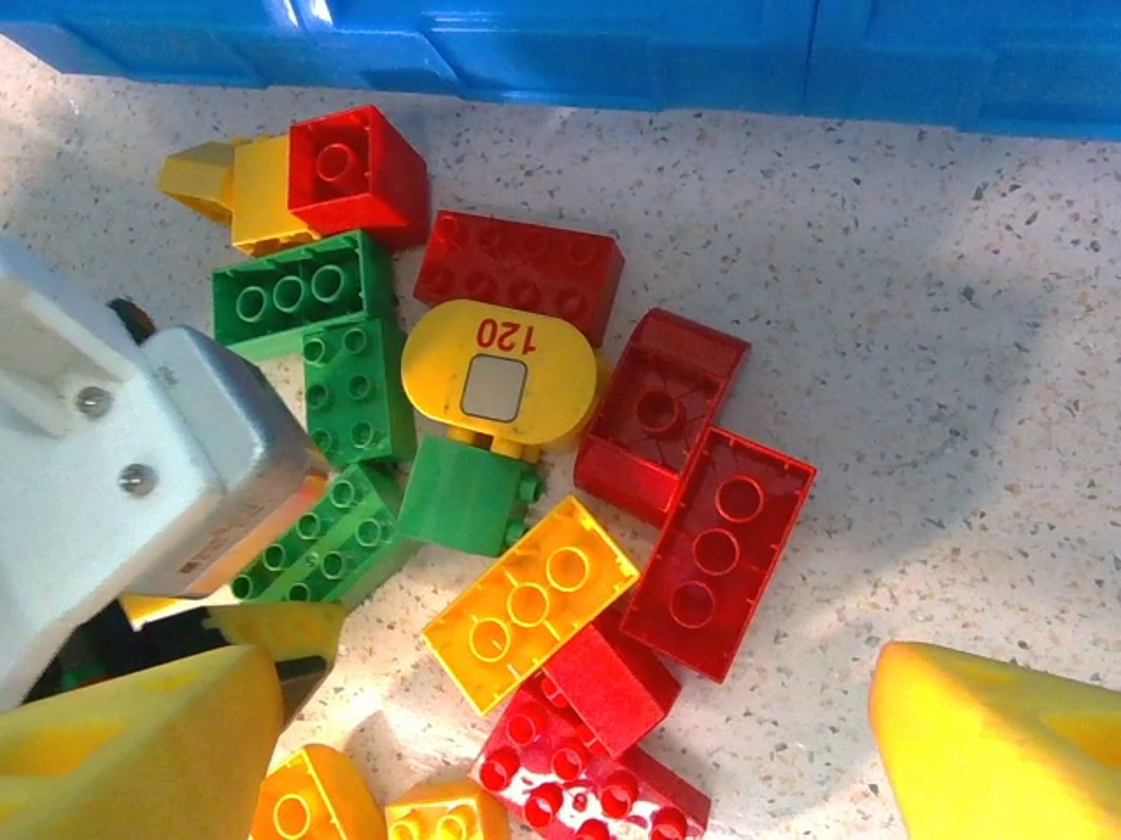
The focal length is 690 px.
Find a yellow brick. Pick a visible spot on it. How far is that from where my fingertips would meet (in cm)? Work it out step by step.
Where the fingertips would meet: pixel (573, 681), depth: about 9.3 cm
Yellow brick: pixel (528, 604), depth: about 20.5 cm
Ahead = object depth - fingertip depth = 20.5 - 9.3 = 11.2 cm
Right of the fingertips: about -1.2 cm
Down from the fingertips: about 1.8 cm
Total distance = sqrt(ahead^2 + right^2 + down^2) = sqrt(11.2^2 + (-1.2)^2 + 1.8^2) = 11.4 cm
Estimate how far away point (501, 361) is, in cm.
20.4
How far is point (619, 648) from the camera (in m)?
0.19
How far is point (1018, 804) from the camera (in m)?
0.07
